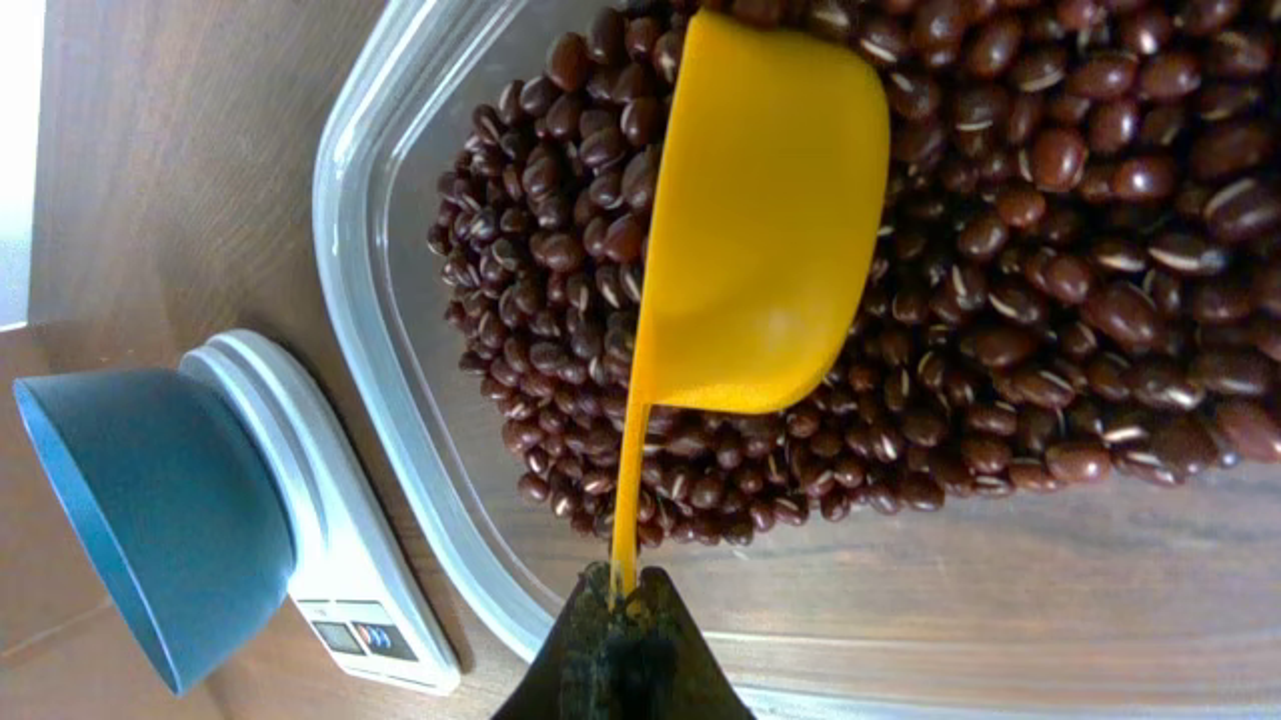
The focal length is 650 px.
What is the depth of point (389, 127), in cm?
11.0
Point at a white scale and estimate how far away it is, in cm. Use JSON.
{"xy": [353, 589], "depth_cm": 33.9}
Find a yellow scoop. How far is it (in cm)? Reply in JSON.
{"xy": [775, 153], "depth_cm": 8.5}
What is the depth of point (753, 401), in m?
0.097
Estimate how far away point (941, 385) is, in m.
0.100
